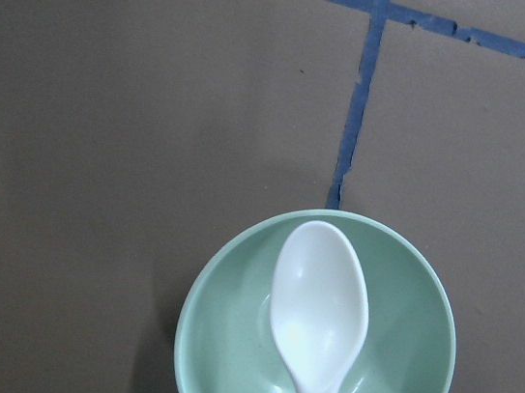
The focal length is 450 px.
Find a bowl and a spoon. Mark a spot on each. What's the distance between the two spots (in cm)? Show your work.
Bowl: at (216, 387), depth ~ 23.3 cm
Spoon: at (319, 299), depth ~ 18.1 cm
Difference in the image plane ~ 7.2 cm
Depth difference = 23.3 - 18.1 = 5.2 cm
Straight-line distance = sqrt(difference in the image plane**2 + depth difference**2) = sqrt(7.2**2 + 5.2**2) = 8.9 cm
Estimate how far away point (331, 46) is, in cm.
26.6
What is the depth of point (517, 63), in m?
0.279
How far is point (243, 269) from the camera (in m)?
0.235
